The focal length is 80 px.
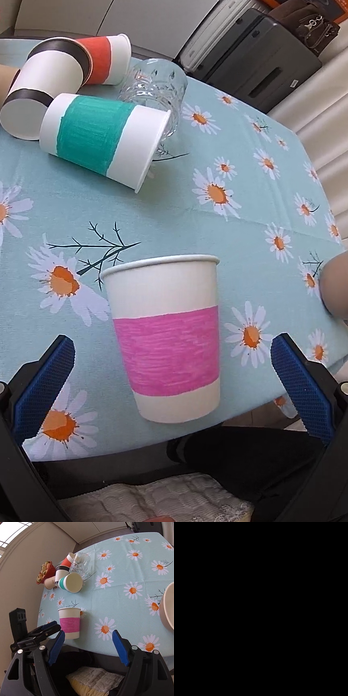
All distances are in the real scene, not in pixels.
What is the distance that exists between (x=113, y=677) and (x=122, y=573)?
0.513 metres

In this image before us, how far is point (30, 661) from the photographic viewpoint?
0.060 m

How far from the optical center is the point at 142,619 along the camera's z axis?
0.560ft

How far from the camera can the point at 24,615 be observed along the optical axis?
21.8 cm

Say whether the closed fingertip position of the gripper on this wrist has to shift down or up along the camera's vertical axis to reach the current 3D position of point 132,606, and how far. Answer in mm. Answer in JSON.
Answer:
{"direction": "up", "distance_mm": 46}

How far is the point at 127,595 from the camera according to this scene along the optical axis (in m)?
0.207

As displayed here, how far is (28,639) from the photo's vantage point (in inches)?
5.49

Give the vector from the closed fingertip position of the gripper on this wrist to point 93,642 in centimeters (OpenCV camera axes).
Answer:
(1.7, 6.0, 10.4)

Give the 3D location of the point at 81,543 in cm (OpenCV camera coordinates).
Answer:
(-11.3, -132.1, 127.6)

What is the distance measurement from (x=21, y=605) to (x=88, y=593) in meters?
0.695

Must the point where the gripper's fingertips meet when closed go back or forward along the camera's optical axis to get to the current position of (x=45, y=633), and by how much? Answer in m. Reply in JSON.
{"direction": "forward", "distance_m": 0.036}

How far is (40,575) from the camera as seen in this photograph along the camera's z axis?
18.05 inches

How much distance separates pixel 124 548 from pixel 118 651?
14.01 inches

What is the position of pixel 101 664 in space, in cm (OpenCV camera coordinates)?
(12.0, 46.2, 57.0)

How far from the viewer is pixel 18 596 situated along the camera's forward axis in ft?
1.855

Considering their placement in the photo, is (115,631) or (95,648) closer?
(115,631)

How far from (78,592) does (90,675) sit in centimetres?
46.5

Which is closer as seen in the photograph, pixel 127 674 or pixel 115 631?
pixel 127 674

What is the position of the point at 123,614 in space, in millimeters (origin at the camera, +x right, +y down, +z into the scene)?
(97, 14, 203)

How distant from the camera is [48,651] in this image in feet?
0.229

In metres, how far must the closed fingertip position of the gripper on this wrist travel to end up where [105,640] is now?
0.109

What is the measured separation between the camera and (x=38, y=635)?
0.155 metres

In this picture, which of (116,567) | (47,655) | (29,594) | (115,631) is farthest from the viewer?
(29,594)

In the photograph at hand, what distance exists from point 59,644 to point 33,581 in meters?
0.875

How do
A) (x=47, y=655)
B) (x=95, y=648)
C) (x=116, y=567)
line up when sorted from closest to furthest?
(x=47, y=655) < (x=95, y=648) < (x=116, y=567)

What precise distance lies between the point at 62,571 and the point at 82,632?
28.1 centimetres

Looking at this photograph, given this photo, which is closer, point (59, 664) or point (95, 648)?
point (95, 648)
